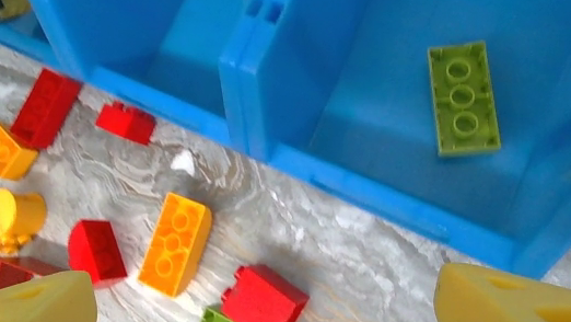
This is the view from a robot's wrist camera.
the green brick at (461,81) size along longest axis: 6.5 centimetres
